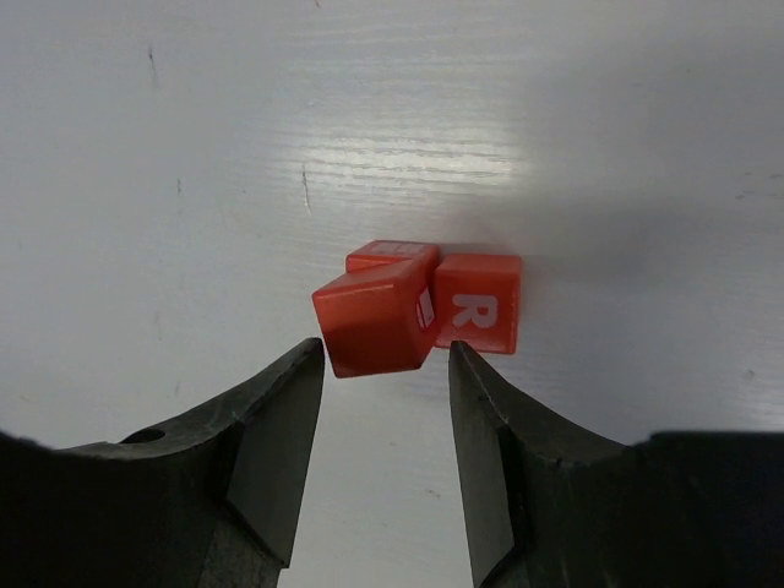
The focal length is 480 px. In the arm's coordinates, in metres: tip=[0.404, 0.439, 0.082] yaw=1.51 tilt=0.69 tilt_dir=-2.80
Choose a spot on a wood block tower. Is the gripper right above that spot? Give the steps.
Wood block tower: pixel (474, 305)
Going straight down, the gripper lands at: (383, 352)
Gap right in the image ≈ 0.023 m
Gap up in the image ≈ 0.009 m
Image right, in the arm's axes = (cos(yaw), sin(yaw)) = (cos(1.51), sin(1.51)) = (0.061, 0.998)
Image up, in the arm's axes = (-sin(yaw), cos(yaw)) = (-0.998, 0.061)
Move = gap right * image right + gap up * image up = 0.023 * (0.061, 0.998) + 0.009 * (-0.998, 0.061) = (-0.008, 0.024) m
Target = tip + move = (0.404, 0.439) + (-0.008, 0.024) = (0.396, 0.463) m
Length of the move = sqrt((-0.008)^2 + 0.024^2) = 0.025 m
Lined up (within 0.02 m)? 0.025 >= 0.02, so no
